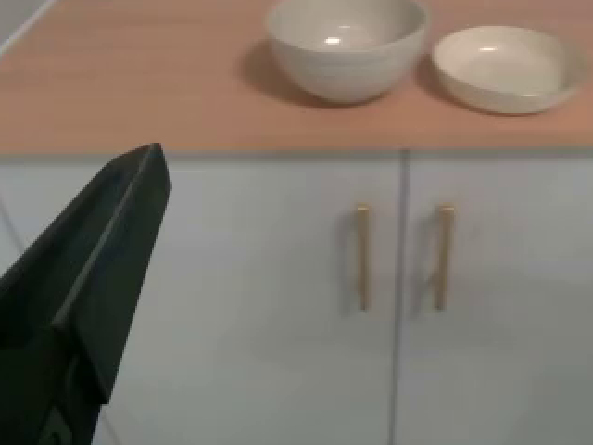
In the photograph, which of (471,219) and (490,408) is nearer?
(471,219)

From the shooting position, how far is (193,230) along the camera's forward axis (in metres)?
0.588

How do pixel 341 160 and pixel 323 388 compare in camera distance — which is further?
pixel 323 388

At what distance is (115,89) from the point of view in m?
0.561

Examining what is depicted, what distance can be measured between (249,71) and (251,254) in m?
0.180

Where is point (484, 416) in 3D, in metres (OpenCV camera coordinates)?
(0.256, 0.262, 0.807)

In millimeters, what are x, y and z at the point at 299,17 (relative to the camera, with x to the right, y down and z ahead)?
(3, -189, 545)

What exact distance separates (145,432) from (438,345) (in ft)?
1.490

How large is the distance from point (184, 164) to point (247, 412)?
1.418ft

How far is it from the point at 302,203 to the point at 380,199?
0.072 metres

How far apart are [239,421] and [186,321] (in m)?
0.235

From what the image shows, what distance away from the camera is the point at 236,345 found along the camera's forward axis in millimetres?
718

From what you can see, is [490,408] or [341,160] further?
[490,408]

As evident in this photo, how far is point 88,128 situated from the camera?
50.8 cm

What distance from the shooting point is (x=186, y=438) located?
0.898m

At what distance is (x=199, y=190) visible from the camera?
551mm

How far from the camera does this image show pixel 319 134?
0.488 meters

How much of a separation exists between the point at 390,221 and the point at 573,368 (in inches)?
13.50

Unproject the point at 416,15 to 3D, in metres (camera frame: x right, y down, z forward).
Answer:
(0.109, -0.187, 0.525)

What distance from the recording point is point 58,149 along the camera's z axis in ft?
1.662

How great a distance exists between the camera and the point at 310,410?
82.1 cm
